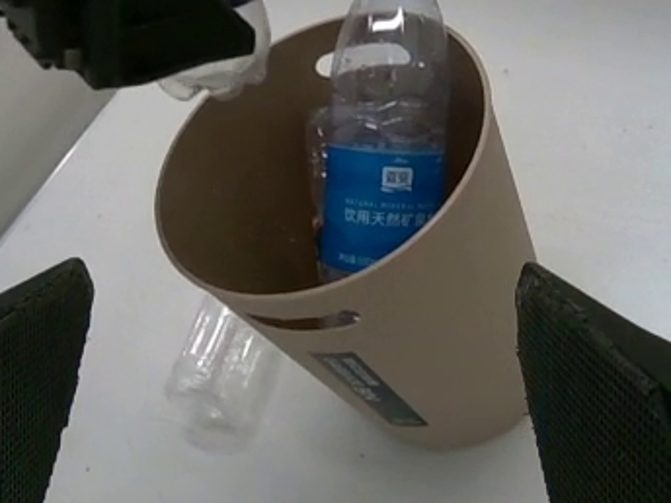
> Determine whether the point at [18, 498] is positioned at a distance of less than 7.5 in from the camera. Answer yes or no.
Yes.
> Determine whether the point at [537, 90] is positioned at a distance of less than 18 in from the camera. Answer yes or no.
No.
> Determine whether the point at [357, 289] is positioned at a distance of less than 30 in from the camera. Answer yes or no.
Yes.
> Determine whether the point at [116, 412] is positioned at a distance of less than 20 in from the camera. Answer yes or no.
No.
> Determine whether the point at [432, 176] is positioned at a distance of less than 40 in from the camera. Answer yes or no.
Yes.
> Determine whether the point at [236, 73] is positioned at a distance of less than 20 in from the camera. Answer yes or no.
Yes.
